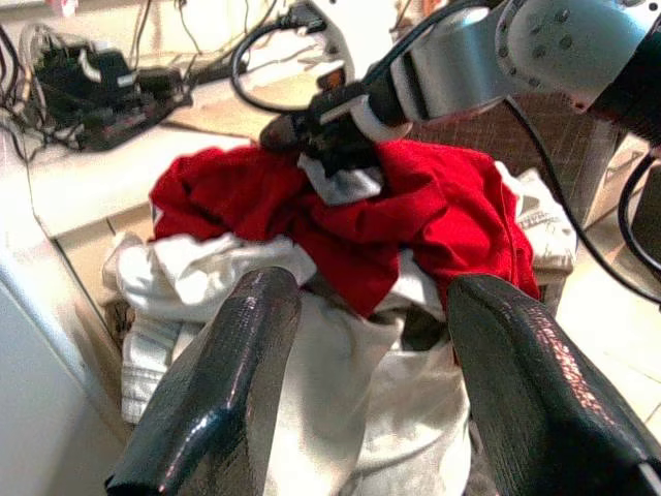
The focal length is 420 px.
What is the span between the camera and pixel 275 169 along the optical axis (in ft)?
1.097

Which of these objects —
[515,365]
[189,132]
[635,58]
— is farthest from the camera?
[189,132]

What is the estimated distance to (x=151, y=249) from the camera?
0.306m

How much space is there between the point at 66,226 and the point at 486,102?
0.534 m

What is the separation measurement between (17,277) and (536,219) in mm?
401

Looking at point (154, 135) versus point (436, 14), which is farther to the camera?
point (154, 135)

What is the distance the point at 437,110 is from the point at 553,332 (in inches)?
8.16

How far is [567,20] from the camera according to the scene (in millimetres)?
192

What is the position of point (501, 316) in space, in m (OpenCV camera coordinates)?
(0.029, 0.012, 0.073)

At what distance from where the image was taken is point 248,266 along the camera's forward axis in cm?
28.8

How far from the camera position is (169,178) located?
363 millimetres

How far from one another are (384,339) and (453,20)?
0.195 meters

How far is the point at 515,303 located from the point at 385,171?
0.831ft

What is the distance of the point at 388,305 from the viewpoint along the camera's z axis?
0.970 feet

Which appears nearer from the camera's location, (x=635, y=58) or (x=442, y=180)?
(x=635, y=58)

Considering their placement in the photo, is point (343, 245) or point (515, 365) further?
point (343, 245)

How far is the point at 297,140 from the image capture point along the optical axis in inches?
12.52

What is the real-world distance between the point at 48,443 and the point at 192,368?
1.185ft

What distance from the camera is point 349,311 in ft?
0.950

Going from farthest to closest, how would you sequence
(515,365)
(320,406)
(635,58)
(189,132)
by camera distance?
(189,132), (320,406), (635,58), (515,365)

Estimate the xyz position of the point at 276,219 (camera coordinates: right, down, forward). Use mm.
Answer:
(-43, -20, 309)

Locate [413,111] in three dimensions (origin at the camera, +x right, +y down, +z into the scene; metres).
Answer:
(0.049, -0.084, 0.258)

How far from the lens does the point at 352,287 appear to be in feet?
0.909
